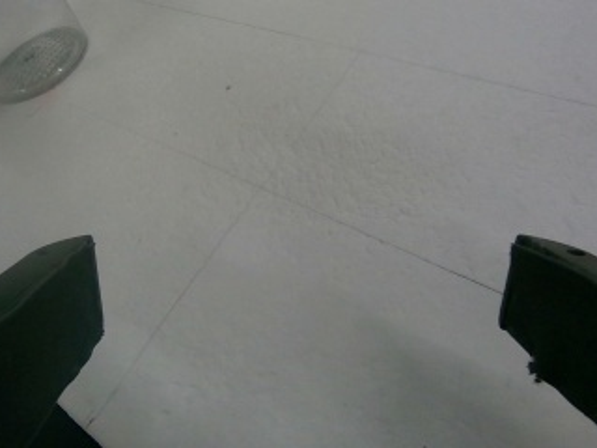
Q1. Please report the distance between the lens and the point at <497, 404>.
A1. Around 5.0 in

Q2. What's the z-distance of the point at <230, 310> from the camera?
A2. Around 5.8 in

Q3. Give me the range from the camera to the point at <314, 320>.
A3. Around 5.6 in

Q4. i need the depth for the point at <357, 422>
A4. Around 5.0 in

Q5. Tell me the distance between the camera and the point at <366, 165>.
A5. Around 6.9 in

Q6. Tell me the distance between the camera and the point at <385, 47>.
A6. Around 8.2 in

